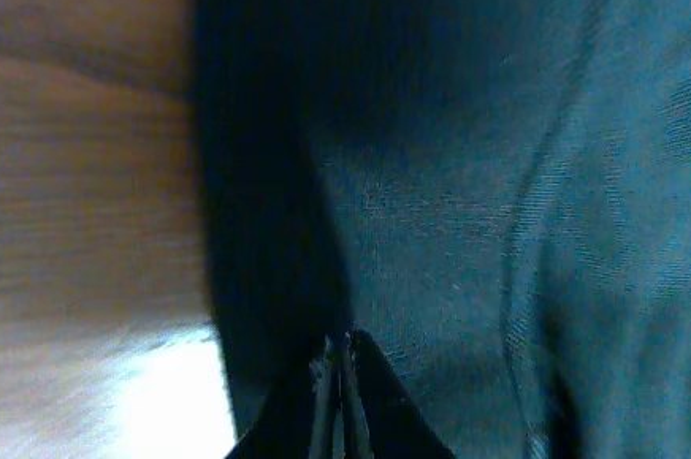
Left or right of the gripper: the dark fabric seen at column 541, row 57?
Right.
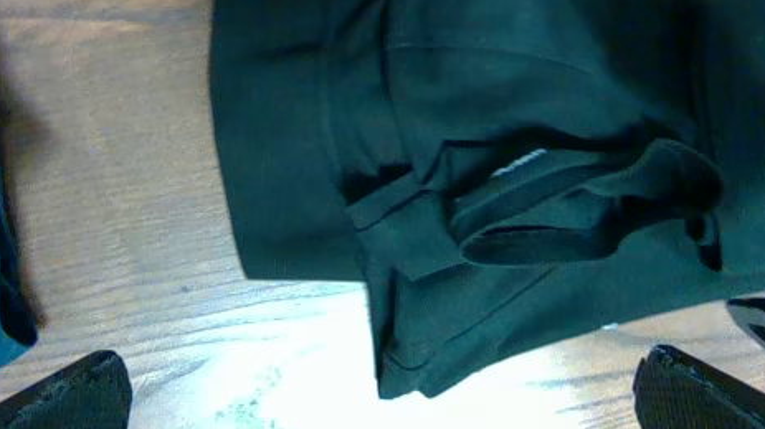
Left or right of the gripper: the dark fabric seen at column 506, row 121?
Right.
